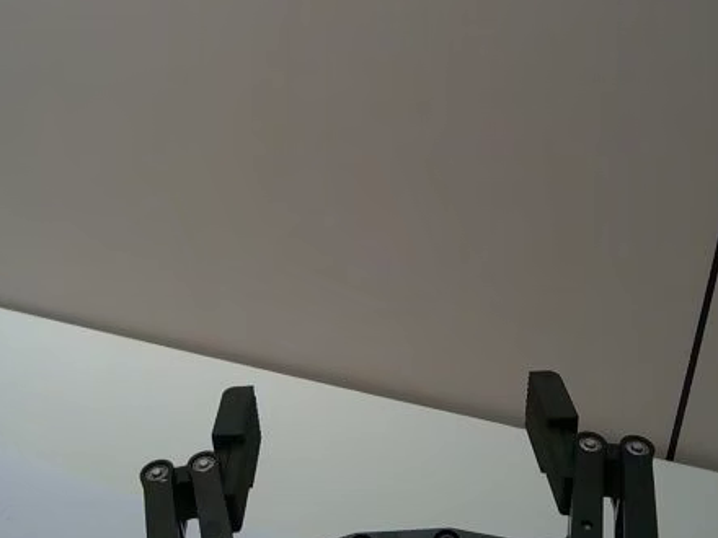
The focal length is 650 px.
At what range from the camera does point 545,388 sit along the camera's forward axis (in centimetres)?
16.2

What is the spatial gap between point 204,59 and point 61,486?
11.34 inches

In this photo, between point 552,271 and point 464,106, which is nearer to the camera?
point 464,106

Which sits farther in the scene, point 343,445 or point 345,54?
point 343,445

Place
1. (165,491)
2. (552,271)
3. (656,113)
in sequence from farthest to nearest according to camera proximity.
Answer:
(552,271)
(656,113)
(165,491)

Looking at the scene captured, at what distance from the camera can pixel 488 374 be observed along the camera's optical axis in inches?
17.71

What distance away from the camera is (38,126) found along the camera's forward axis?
51.0 centimetres

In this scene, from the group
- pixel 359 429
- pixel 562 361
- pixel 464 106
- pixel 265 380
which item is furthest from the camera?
pixel 265 380

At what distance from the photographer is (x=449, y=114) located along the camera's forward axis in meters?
0.379

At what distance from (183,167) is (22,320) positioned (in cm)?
23.5

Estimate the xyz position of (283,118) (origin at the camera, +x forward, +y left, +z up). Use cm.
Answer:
(42.2, 5.0, 10.0)

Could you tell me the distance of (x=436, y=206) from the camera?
408mm

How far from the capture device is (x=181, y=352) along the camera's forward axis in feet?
1.770

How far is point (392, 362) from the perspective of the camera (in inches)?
18.80

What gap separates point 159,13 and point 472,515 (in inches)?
14.90

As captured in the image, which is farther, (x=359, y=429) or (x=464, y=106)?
(x=359, y=429)

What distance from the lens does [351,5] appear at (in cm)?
37.2

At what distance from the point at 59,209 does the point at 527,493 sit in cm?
42.6

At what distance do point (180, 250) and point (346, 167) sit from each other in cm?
16.7

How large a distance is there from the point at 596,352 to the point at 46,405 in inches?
15.27

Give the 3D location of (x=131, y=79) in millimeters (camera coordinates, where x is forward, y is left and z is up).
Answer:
(455, 163, 136)

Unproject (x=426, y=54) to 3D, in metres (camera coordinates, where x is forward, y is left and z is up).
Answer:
(0.368, -0.040, 0.125)

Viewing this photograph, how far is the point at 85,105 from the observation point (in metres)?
0.482
